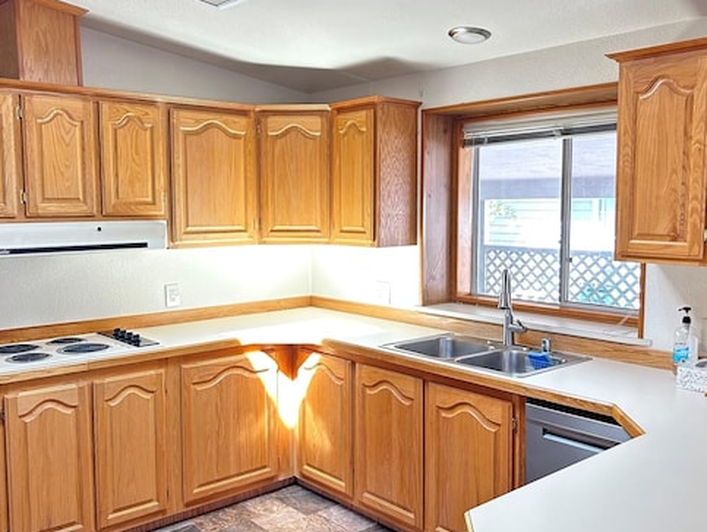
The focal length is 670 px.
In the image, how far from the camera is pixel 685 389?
240cm

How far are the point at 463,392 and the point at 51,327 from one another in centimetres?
204

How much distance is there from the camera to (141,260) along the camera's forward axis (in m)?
3.63

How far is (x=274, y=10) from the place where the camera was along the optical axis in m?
2.93

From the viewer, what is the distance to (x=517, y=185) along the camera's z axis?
11.5 feet

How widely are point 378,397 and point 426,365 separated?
1.26 feet

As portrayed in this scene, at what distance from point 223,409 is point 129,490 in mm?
562

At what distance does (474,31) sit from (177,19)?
1.39 m

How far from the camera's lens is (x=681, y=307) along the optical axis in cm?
266

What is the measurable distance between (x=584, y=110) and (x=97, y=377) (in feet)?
8.27

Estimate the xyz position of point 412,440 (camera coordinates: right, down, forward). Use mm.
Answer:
(260, 774, 2954)

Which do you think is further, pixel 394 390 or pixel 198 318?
pixel 198 318

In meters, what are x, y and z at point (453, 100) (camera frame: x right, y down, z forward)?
(0.52, -0.86, 3.48)

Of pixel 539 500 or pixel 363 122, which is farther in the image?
pixel 363 122

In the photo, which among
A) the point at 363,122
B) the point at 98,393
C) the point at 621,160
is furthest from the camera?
the point at 363,122

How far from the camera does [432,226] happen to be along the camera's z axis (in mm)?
3678

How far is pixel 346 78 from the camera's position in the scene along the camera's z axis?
3.91 meters

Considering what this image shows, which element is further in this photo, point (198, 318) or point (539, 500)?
point (198, 318)

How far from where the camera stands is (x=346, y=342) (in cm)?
322

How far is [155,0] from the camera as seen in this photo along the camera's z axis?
2.94 meters

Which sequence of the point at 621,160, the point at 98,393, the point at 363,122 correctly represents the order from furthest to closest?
the point at 363,122, the point at 98,393, the point at 621,160

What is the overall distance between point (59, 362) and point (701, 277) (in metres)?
2.62

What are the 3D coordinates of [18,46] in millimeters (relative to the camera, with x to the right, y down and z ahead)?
(-1468, -961, 2903)
